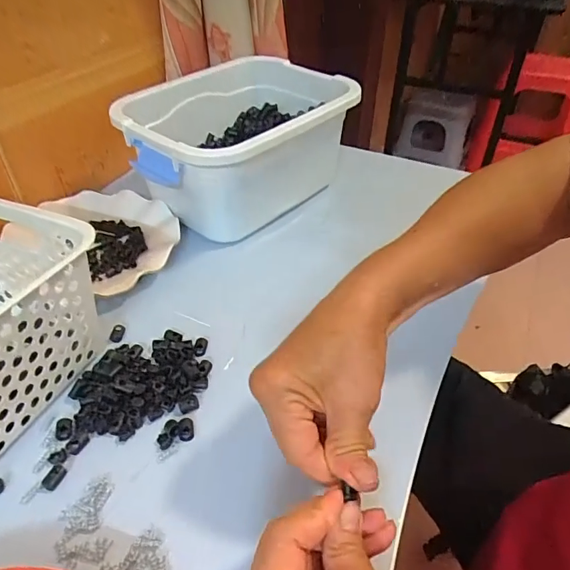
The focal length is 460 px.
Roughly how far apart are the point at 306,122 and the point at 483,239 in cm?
22.5

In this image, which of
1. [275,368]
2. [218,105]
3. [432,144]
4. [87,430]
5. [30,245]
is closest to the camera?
[275,368]

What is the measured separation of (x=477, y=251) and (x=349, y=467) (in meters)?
0.178

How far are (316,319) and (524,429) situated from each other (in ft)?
0.935

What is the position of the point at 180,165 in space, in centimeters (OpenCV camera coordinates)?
(-10.0, -11.4, 44.2)

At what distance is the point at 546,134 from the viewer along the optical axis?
1976mm

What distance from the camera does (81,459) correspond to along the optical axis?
0.323m

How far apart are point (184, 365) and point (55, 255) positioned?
136mm

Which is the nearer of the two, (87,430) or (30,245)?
(87,430)

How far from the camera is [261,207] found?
0.521 m

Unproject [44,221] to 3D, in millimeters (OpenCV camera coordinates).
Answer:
(-182, -48, 353)

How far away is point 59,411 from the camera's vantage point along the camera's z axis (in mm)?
351

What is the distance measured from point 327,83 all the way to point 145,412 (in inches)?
17.12

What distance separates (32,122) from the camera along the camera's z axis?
1.617ft

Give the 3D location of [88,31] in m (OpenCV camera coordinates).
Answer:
(-0.235, -0.303, 0.555)

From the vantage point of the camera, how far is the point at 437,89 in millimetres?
1571

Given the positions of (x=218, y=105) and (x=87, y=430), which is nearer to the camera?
(x=87, y=430)

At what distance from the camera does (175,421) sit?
343mm

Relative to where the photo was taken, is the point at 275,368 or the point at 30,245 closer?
the point at 275,368

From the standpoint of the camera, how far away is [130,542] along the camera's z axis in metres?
0.283

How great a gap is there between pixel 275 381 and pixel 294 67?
0.474 meters

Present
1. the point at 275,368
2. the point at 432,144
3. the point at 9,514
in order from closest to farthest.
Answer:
the point at 275,368 → the point at 9,514 → the point at 432,144

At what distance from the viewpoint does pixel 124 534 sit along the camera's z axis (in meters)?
0.287
